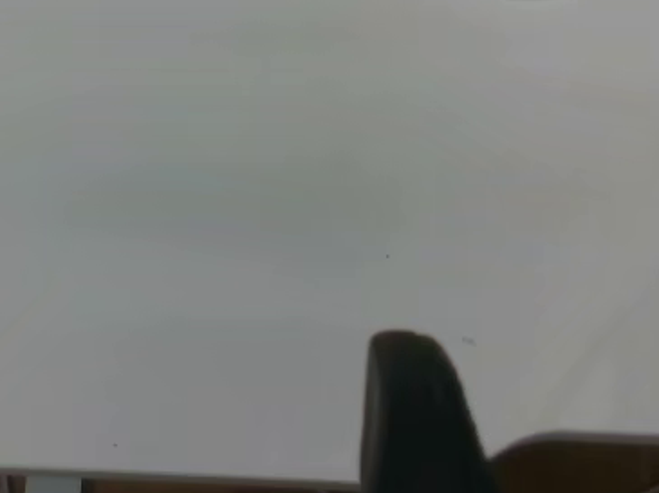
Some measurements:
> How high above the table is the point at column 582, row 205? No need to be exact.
0 mm
